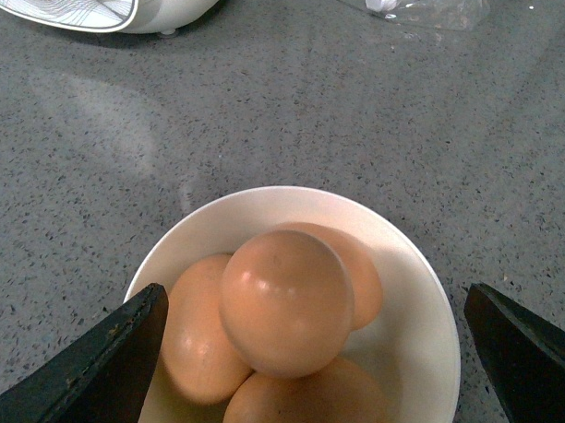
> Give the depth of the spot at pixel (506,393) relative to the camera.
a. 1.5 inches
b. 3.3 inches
b
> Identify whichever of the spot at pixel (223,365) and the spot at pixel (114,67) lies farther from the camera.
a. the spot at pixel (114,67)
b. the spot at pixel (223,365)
a
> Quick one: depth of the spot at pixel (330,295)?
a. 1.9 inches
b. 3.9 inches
b
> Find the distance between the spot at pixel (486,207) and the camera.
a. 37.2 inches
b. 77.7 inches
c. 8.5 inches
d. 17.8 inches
c
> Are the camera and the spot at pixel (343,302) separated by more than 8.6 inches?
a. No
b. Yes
a
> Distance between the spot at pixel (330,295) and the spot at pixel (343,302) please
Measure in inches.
0.3 inches.
